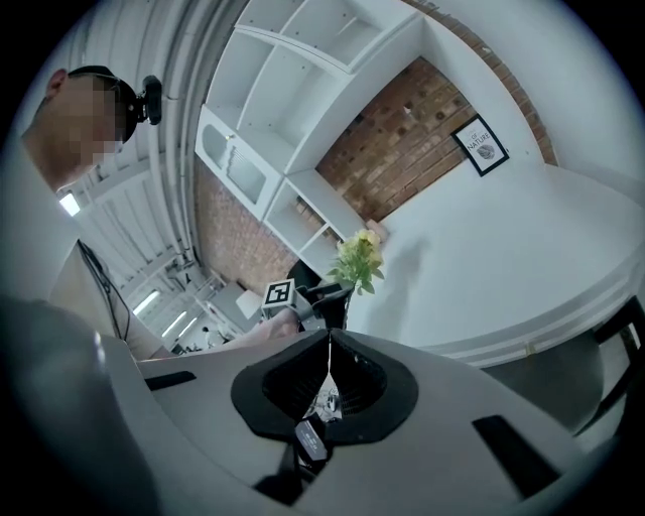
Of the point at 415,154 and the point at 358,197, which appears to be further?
the point at 358,197

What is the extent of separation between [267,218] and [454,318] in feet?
2.51

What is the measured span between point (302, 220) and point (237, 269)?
1.70 m

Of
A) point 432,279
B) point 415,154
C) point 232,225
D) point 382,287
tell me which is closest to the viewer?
point 432,279

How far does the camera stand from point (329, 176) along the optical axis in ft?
2.44

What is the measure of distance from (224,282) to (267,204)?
8.985ft

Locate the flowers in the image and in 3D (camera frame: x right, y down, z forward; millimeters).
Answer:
[358,260], at (62, 8, 344)

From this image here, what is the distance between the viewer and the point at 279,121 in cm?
57.4

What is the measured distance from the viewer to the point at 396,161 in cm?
57.8

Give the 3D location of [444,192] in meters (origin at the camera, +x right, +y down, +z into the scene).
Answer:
(0.457, -0.259, 0.503)

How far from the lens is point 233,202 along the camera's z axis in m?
1.18

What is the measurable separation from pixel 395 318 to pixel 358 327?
0.12 m

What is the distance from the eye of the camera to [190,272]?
8.512 feet

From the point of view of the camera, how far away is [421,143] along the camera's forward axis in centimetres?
48.8

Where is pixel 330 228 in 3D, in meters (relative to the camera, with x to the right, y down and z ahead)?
(-0.008, -0.180, 0.940)

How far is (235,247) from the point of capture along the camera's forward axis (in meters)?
1.63

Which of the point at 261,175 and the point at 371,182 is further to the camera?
the point at 371,182

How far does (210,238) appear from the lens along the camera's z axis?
1847 millimetres
